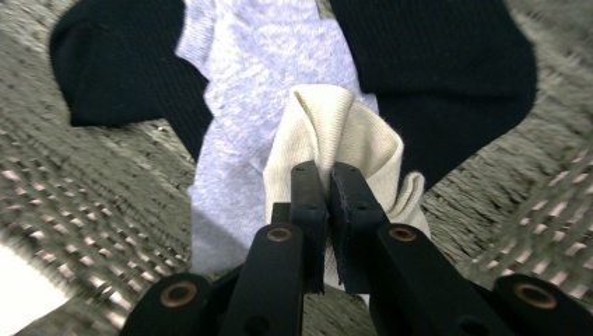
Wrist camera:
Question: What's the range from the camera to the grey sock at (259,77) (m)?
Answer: 0.145 metres.

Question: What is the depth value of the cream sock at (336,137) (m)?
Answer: 0.121 metres.

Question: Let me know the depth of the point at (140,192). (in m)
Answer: 0.189 metres.

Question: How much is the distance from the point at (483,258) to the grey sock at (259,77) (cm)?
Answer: 15.0 centimetres.

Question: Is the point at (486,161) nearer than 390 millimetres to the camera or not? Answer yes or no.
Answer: Yes.

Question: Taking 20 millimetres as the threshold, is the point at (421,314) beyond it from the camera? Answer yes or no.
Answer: Yes.

